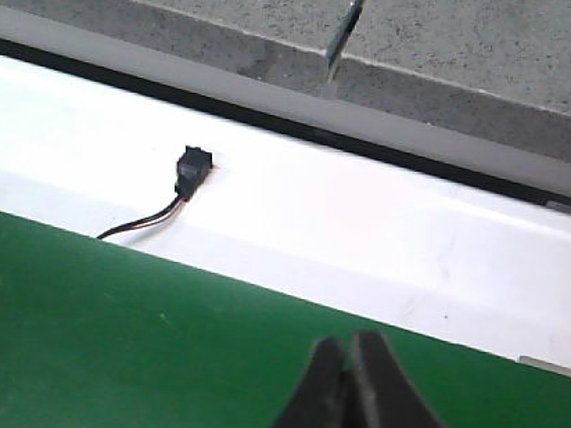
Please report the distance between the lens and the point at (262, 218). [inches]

About 19 inches

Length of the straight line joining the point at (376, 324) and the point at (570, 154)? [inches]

About 8 inches

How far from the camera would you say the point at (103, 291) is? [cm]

About 36 centimetres

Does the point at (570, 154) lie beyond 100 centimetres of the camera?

No

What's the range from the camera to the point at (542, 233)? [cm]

About 48 centimetres

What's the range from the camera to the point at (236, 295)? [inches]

About 14 inches

